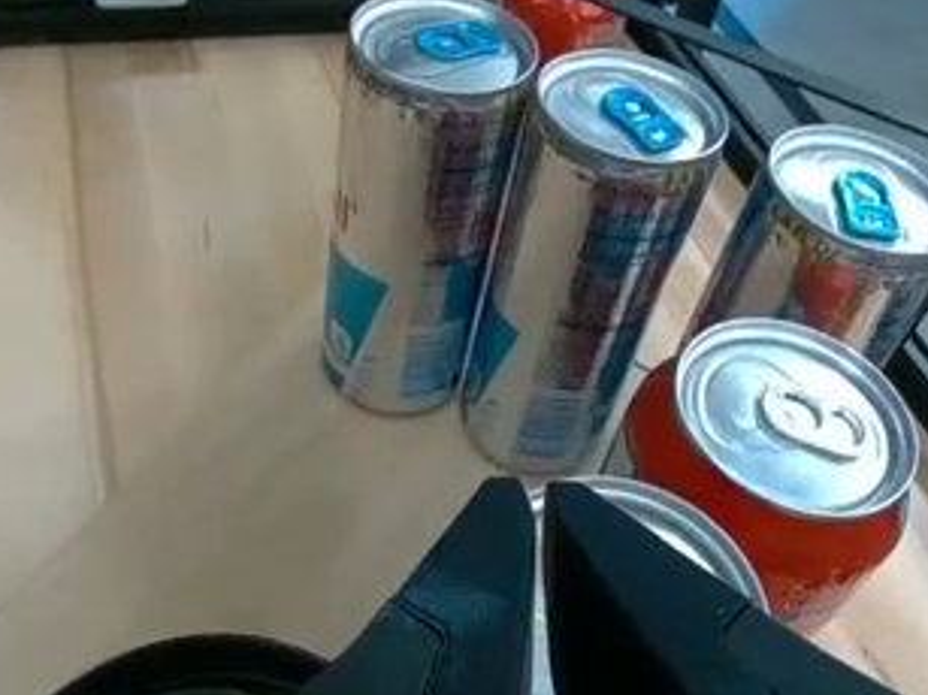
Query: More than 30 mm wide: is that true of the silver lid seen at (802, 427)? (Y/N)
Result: Y
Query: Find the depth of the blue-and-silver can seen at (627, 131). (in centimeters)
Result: approx. 25.6 cm
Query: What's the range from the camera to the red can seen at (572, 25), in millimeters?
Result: approx. 436 mm
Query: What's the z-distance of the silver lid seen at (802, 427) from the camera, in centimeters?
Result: approx. 21.0 cm
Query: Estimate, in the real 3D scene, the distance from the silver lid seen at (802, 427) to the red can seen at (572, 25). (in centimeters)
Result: approx. 28.0 cm
